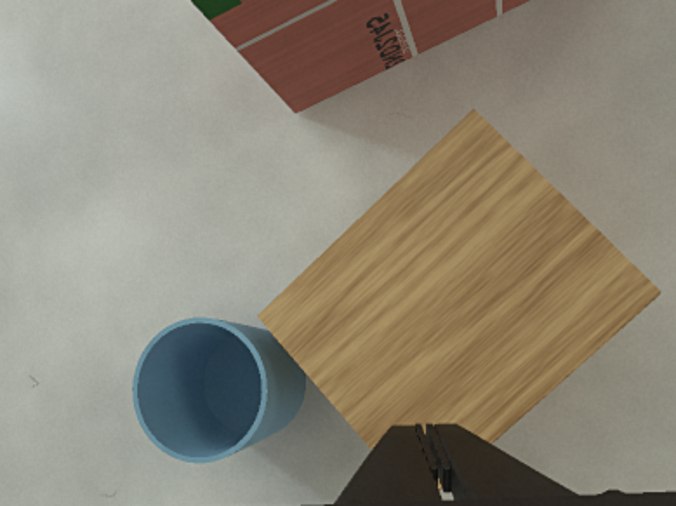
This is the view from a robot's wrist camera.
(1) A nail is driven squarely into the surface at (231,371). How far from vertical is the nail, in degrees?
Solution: 0 deg
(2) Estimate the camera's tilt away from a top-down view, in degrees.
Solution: 15 deg
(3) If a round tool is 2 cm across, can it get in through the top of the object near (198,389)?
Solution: yes
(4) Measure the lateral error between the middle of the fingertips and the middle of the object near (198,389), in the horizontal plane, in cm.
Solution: 7 cm
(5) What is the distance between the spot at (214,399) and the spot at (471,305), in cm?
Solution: 10 cm
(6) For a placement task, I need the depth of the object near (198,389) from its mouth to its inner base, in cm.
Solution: 4 cm
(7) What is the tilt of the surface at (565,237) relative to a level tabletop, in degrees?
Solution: 0 deg
